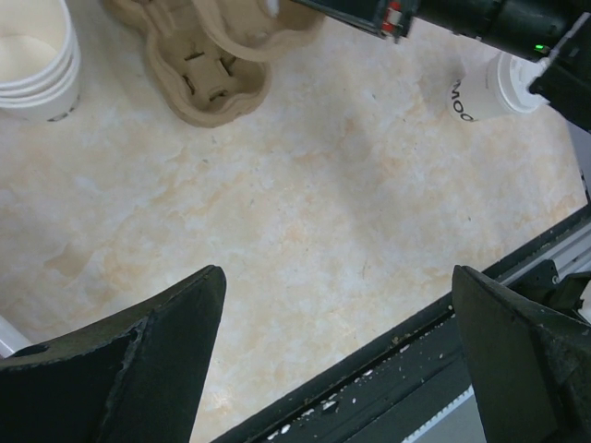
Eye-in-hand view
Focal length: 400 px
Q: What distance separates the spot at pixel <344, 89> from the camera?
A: 518 mm
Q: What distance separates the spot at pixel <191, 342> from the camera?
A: 120 mm
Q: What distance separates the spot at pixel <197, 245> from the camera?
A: 455 mm
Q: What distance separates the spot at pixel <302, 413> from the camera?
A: 493 mm
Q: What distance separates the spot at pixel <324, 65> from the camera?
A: 509 mm
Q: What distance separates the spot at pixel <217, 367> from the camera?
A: 460 mm
